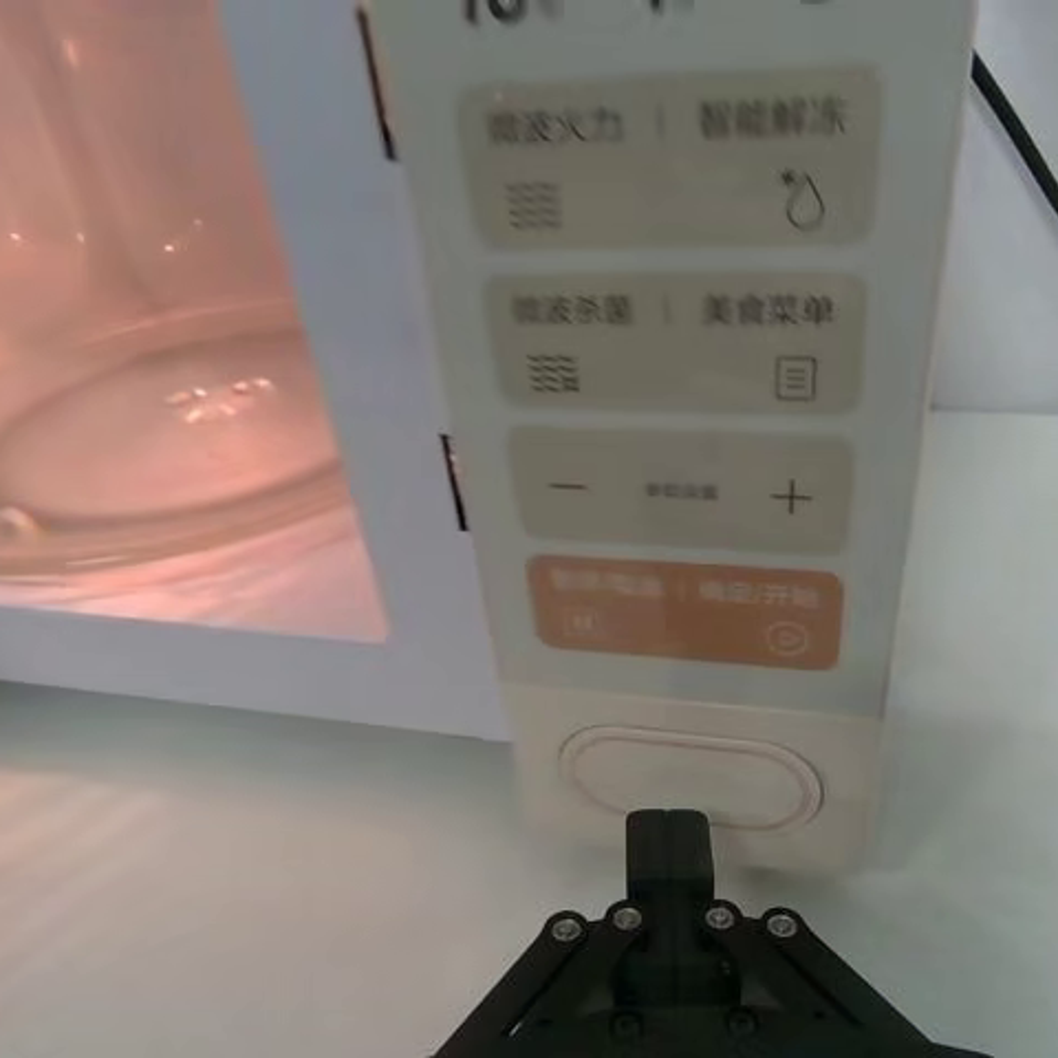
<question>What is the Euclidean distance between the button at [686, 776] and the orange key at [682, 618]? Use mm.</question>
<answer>They're about 44 millimetres apart.</answer>
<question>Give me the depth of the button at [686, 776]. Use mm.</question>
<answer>Roughly 187 millimetres from the viewpoint.</answer>
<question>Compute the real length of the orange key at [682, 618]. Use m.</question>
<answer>0.058 metres or so.</answer>
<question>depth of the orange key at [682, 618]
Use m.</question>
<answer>0.163 metres.</answer>
